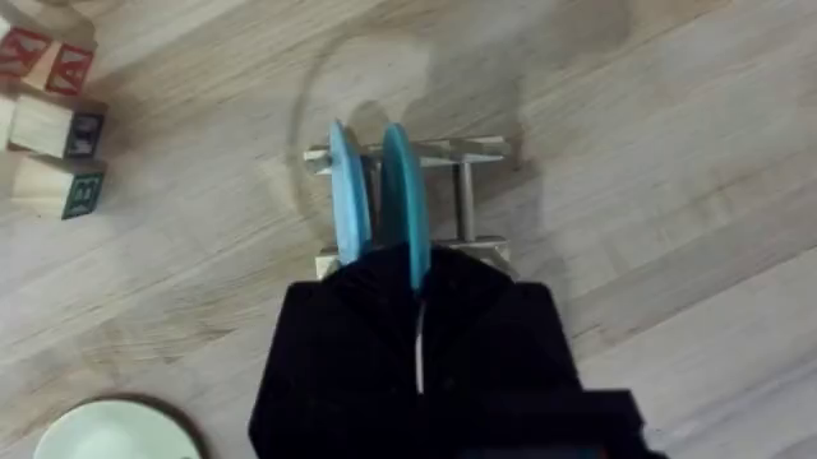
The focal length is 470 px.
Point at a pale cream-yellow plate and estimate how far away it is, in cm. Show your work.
Position in the image: (111, 429)
Opposite edges: (49, 429), (183, 429)
Span in the image = 183 - 49 = 134 px
Physical span ≈ 9.4 cm
Depth = focal length × physical span / span in the image = 470 × 9.4 / 134 = 33.0 cm
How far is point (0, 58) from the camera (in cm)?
24.2
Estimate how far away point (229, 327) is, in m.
0.319
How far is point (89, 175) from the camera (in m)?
0.285
